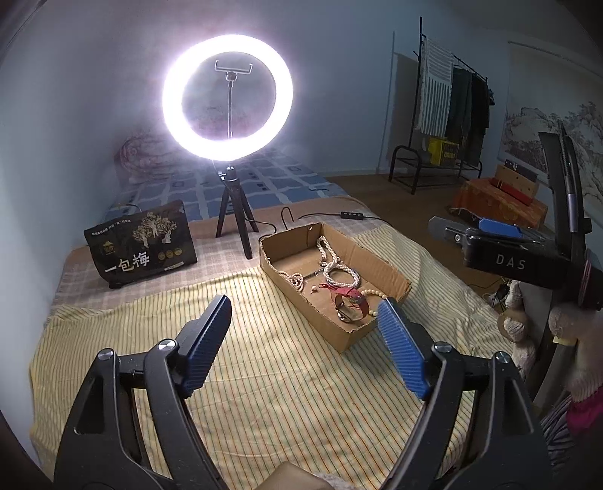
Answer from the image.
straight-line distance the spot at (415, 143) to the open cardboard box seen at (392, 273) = 2.2 m.
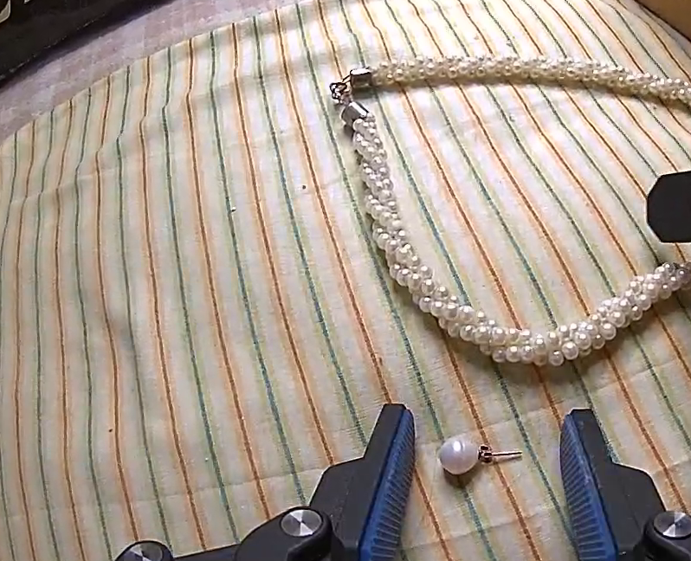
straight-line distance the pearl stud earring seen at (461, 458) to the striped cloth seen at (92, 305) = 0.1 m.
